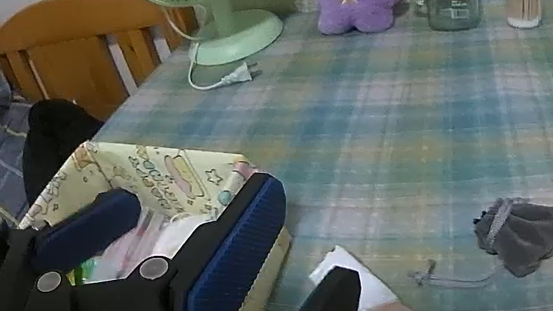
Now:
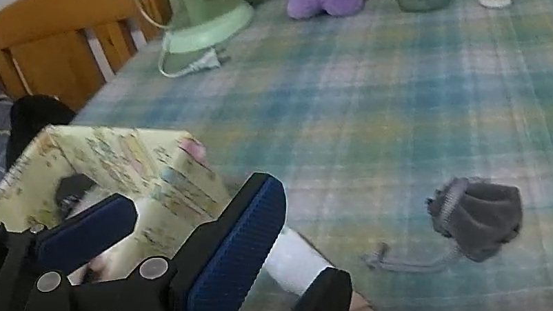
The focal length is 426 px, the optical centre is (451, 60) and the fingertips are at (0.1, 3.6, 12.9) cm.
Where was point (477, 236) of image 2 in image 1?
[522, 254]
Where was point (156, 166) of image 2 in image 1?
[206, 187]
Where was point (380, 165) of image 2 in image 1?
[423, 185]
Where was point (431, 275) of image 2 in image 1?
[477, 290]
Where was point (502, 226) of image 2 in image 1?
[545, 244]
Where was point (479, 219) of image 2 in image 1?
[524, 238]
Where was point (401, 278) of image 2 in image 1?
[449, 293]
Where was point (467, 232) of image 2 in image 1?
[513, 250]
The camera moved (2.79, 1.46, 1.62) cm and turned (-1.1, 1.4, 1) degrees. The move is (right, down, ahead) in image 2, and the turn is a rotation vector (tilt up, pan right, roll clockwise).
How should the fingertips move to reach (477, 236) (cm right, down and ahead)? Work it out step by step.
In image 1: (522, 254)
Lens distortion: too large to triangulate
Depth ~ 25.0 cm
Right of the camera ~ 1.6 cm
Down from the camera ~ 11.0 cm
Offset = (right, down, depth) - fingertips = (1.6, 11.0, 25.0) - (0.1, 3.6, 12.9) = (1.5, 7.4, 12.1) cm
Between the fingers? no
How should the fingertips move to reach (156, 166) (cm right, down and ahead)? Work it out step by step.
In image 1: (206, 187)
Lens distortion: too large to triangulate
Depth ~ 25.2 cm
Right of the camera ~ -21.7 cm
Down from the camera ~ 7.9 cm
Offset = (right, down, depth) - fingertips = (-21.7, 7.9, 25.2) - (0.1, 3.6, 12.9) = (-21.8, 4.3, 12.3) cm
Between the fingers? no
